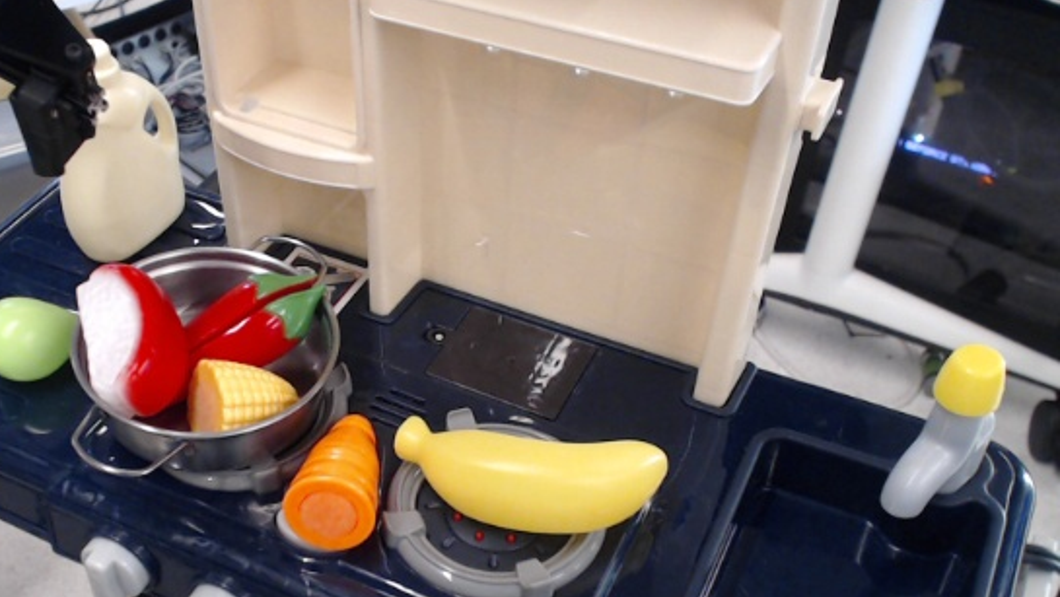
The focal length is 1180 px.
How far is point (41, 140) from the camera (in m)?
0.416
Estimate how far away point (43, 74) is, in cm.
39.6
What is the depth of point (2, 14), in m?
0.391
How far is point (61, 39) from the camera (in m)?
0.389
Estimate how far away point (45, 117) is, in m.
0.403
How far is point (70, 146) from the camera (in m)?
0.444
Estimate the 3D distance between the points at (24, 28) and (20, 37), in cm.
0.4
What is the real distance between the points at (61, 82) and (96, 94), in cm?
1.2
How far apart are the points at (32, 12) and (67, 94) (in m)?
0.028
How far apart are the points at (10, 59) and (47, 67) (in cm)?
2.9
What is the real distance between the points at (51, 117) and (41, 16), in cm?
3.3
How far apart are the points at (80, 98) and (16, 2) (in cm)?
3.6
